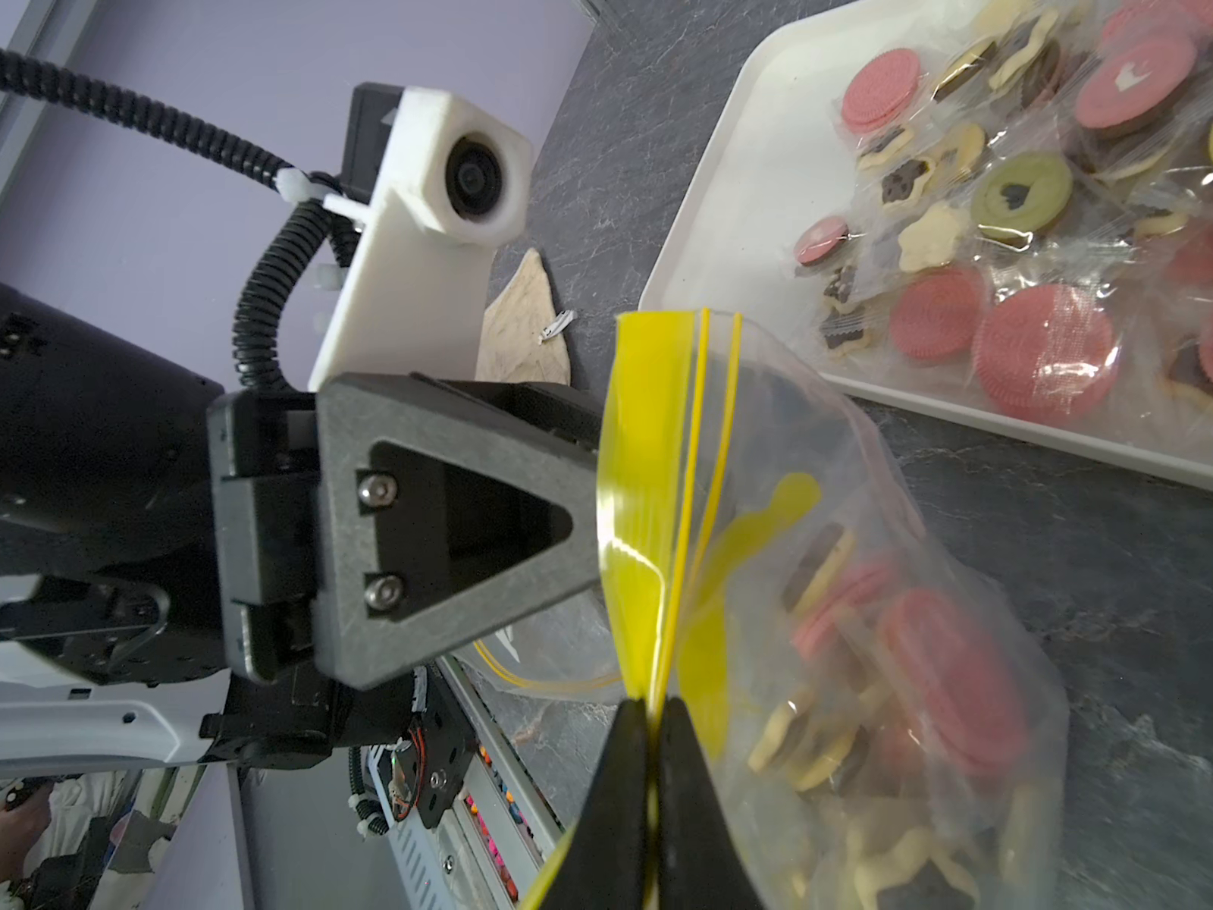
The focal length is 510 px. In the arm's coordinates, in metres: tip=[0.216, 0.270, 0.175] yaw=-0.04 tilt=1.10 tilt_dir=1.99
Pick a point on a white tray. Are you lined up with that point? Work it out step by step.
White tray: pixel (774, 172)
Where the gripper would land, going straight down: (914, 724)
Offset right in the picture ~ -0.019 m
Offset up in the picture ~ 0.308 m
Picture right, in the arm's axes = (cos(yaw), sin(yaw)) = (cos(-0.04), sin(-0.04)) = (0.999, -0.040)
Picture up, in the arm's axes = (-sin(yaw), cos(yaw)) = (0.040, 0.999)
Move = offset right * picture right + offset up * picture up = -0.019 * (0.999, -0.040) + 0.308 * (0.040, 0.999) = (-0.007, 0.308) m
New position = tip + move = (0.216, 0.270) + (-0.007, 0.308) = (0.209, 0.578) m
Distance to move = sqrt((-0.007)**2 + 0.308**2) = 0.308 m
Lined up (within 0.02 m)? 0.308 >= 0.02, so no
